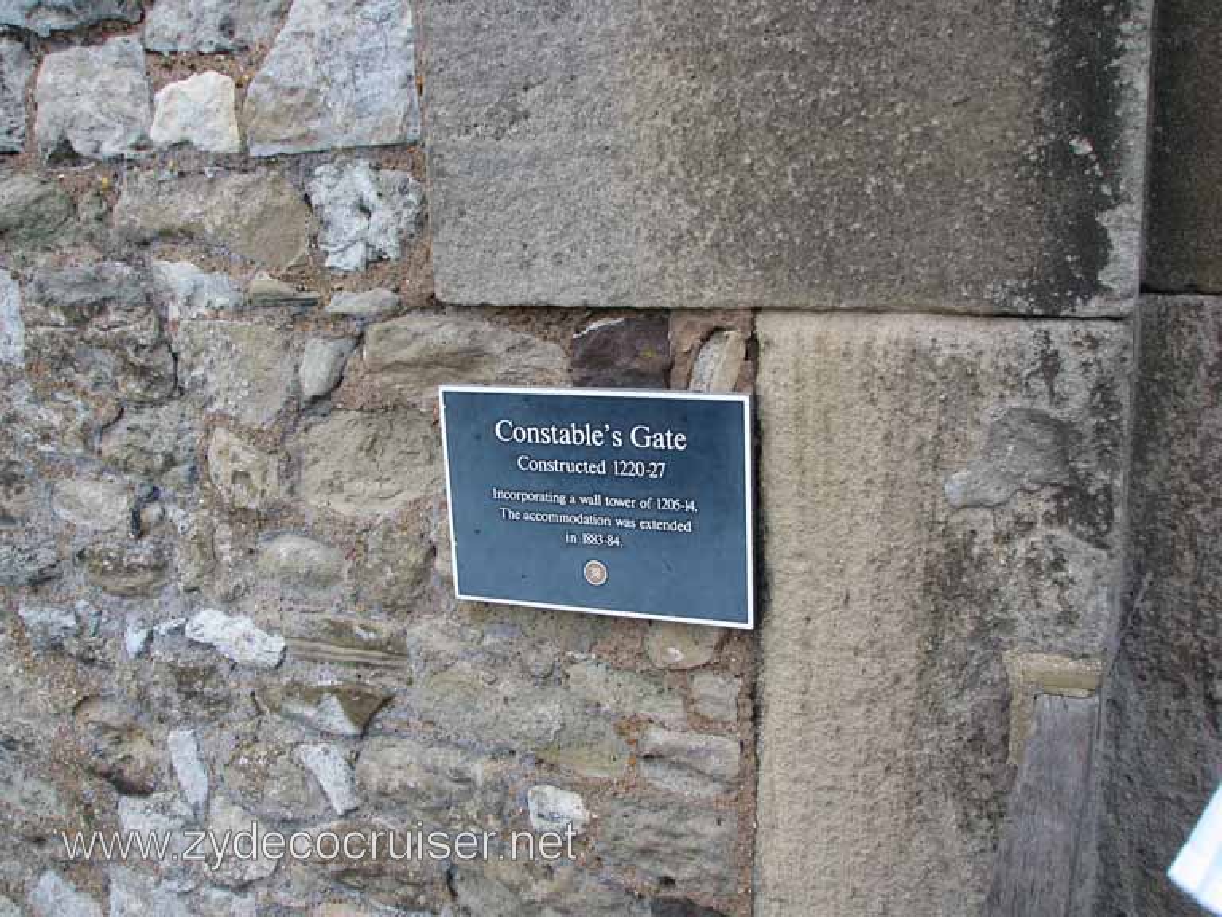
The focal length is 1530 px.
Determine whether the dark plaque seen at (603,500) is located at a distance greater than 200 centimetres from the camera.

no

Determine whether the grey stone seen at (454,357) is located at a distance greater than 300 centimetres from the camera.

no

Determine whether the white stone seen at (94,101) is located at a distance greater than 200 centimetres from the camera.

no

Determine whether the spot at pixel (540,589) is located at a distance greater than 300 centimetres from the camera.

no

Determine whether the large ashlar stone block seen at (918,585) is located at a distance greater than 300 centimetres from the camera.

no

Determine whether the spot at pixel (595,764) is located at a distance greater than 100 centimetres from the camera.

yes

